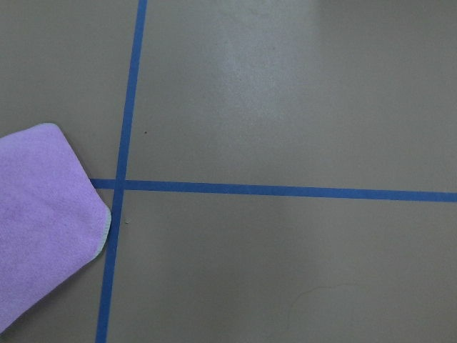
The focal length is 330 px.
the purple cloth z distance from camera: 29.6 cm
